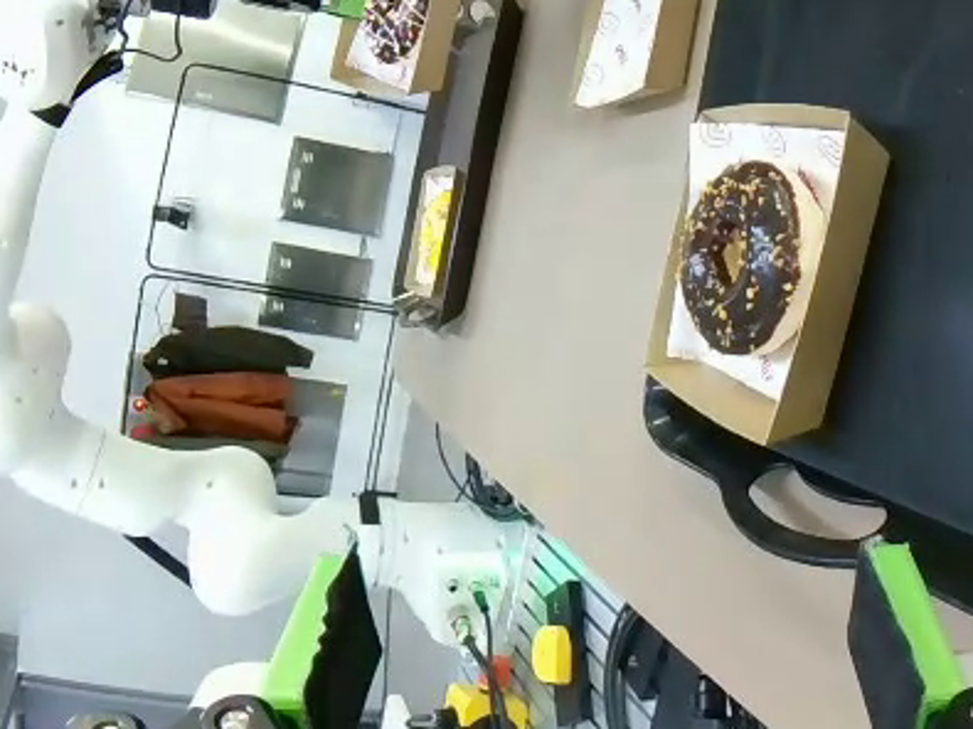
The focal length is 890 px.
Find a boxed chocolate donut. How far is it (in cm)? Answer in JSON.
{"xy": [782, 183], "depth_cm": 39.4}
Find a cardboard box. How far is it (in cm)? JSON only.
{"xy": [762, 417], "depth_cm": 38.0}
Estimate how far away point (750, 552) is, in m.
0.429
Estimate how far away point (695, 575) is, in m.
0.470
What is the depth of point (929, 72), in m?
0.353
